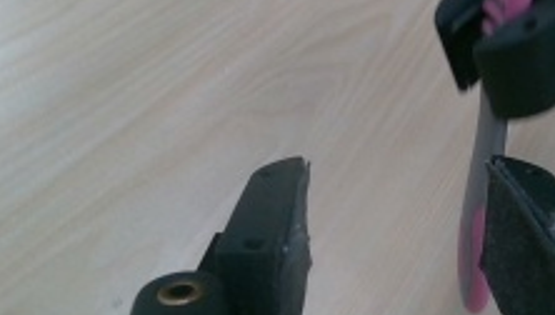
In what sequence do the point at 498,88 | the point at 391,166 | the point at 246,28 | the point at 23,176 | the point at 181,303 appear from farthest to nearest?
the point at 246,28 → the point at 391,166 → the point at 23,176 → the point at 498,88 → the point at 181,303

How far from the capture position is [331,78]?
29.6 cm

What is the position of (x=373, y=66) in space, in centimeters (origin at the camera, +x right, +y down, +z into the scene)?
(5.6, -5.2, 30.6)

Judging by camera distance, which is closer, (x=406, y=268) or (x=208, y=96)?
(x=406, y=268)

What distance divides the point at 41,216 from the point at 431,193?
171 mm

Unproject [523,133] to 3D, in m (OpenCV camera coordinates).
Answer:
(0.138, -0.013, 0.290)

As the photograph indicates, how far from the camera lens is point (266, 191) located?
0.299ft

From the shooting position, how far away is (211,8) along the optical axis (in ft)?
1.04

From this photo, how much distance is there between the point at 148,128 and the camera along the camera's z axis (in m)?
0.26

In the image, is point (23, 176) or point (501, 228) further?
point (23, 176)

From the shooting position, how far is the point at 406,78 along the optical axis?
0.30m

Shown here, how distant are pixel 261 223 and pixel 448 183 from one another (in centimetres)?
20.1

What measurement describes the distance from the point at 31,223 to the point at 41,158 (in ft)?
0.10

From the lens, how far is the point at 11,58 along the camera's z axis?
27.6 cm

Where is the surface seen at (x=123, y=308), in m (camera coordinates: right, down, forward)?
(-0.056, 0.056, 0.209)

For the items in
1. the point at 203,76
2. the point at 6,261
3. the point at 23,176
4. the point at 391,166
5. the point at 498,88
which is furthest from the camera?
the point at 203,76

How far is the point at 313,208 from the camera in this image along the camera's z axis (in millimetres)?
245

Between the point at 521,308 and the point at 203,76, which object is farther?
the point at 203,76

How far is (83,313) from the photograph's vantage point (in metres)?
0.21

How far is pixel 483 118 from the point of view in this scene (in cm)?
12.7

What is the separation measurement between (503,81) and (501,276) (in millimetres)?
43

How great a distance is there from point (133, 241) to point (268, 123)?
0.09m

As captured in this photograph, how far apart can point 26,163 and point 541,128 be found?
26.1cm
